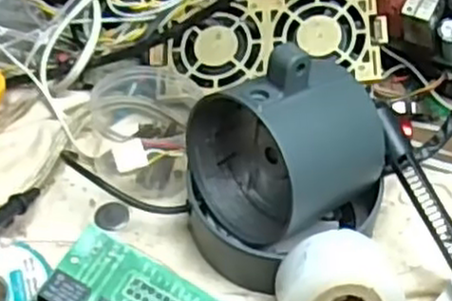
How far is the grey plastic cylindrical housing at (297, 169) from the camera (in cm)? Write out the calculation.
Edge pixels: (273, 49), (272, 293)
Physical span ~ 12.8 cm
Span in the image = sqrt((273 - 272)**2 + (293 - 49)**2) = 244 px
Focal length ~ 740 px
Distance = focal length * physical span / span in the image = 740 * 12.8 / 244 = 38.8 cm
